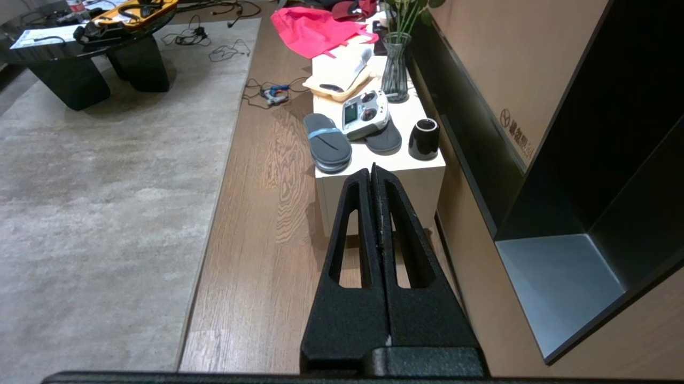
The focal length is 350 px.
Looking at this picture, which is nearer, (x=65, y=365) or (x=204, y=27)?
(x=65, y=365)

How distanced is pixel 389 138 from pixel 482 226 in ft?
1.198

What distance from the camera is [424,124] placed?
987 millimetres

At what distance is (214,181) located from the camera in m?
1.546

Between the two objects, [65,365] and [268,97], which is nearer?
[65,365]

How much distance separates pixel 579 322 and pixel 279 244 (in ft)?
3.125

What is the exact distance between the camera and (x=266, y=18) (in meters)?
2.742

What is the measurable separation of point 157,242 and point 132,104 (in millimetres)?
1092

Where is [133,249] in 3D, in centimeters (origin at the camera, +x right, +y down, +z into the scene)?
(-80.1, 22.9, 131.3)

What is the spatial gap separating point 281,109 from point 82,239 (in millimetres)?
1099

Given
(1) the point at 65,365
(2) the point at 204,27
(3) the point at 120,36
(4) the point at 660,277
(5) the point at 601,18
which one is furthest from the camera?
(2) the point at 204,27

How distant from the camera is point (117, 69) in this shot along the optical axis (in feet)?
6.999

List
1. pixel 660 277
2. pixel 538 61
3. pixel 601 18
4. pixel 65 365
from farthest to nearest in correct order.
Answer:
pixel 65 365, pixel 538 61, pixel 601 18, pixel 660 277

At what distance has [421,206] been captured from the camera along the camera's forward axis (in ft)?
3.660

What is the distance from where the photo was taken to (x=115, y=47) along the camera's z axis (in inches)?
65.60

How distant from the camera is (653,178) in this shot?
0.704 m

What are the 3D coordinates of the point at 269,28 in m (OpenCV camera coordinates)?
(-0.556, -1.235, 2.625)

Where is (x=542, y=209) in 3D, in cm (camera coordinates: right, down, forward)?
(46.4, 4.6, 78.9)

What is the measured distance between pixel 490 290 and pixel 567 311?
0.685 feet

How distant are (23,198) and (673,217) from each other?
223.3cm

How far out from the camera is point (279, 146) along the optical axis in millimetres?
1692

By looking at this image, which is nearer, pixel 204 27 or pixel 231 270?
pixel 231 270

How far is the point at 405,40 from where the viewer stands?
3.666ft
